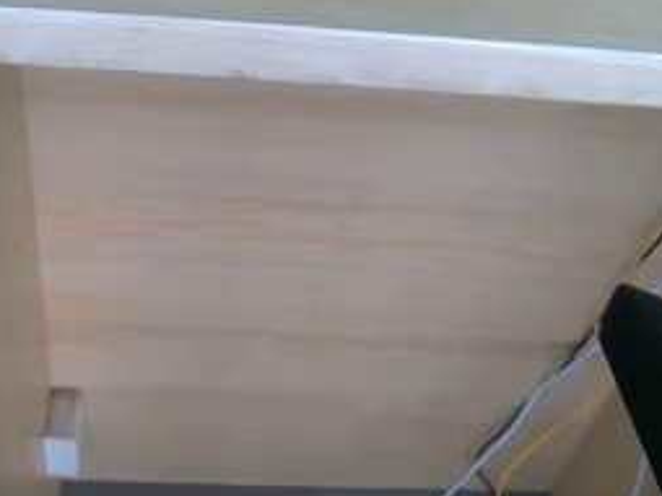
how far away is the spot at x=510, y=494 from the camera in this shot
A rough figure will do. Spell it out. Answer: fifty-one inches
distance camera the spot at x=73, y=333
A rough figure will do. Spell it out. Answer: thirty-nine inches
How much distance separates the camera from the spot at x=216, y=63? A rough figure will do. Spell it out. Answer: ten inches
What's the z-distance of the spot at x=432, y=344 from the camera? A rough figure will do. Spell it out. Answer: forty-three inches
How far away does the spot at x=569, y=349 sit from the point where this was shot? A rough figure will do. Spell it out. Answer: forty-four inches
